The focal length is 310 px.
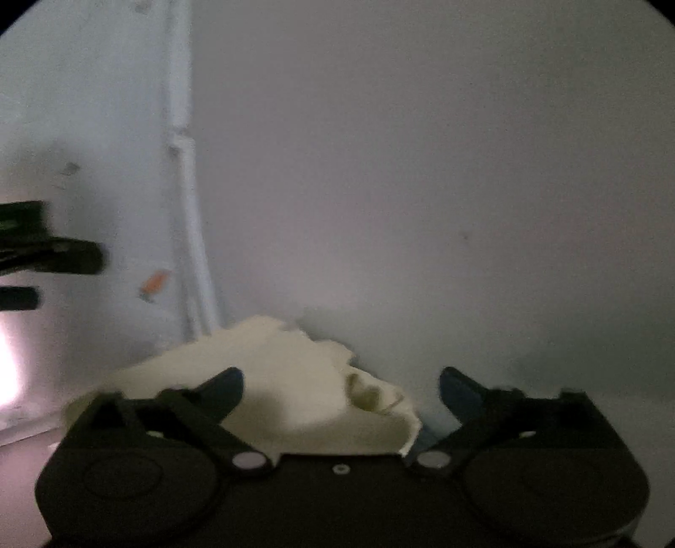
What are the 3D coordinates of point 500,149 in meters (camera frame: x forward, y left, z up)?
(0.140, -0.082, 0.073)

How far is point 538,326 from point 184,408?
0.176 meters

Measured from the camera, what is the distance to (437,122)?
162 millimetres

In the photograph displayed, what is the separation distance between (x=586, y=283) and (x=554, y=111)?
0.290 ft

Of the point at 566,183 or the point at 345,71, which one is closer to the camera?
the point at 566,183

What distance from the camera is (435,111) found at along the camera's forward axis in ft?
0.523

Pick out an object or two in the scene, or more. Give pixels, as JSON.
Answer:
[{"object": "cream garment", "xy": [295, 380]}]

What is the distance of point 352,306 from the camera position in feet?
0.914

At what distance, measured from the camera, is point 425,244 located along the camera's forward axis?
0.664 ft

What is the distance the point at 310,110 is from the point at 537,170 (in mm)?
195

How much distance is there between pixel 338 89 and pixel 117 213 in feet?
1.495

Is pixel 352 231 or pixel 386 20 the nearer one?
pixel 386 20

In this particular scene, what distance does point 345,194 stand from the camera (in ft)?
0.803

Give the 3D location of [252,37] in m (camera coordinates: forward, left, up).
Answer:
(0.280, 0.116, 0.308)

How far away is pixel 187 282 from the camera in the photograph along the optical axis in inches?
21.09

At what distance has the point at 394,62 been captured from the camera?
0.531ft

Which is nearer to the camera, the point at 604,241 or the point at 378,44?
the point at 604,241

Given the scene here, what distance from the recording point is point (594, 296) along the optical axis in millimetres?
125
